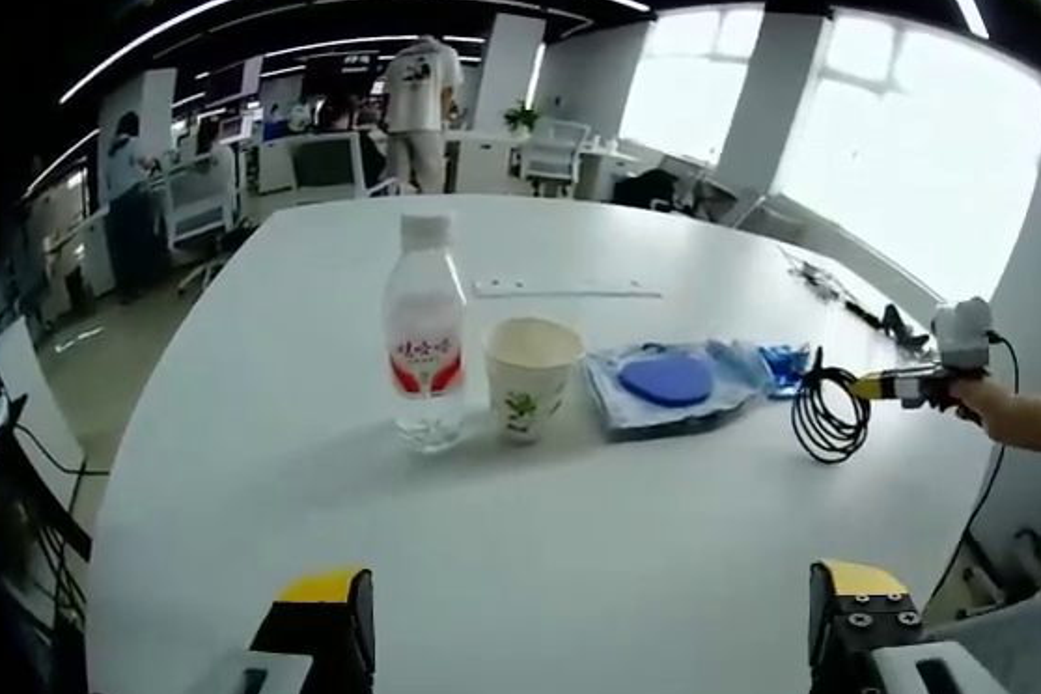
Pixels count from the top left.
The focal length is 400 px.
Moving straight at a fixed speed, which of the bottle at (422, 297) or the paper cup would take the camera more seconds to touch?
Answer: the paper cup
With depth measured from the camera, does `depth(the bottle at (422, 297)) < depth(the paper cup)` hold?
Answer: yes
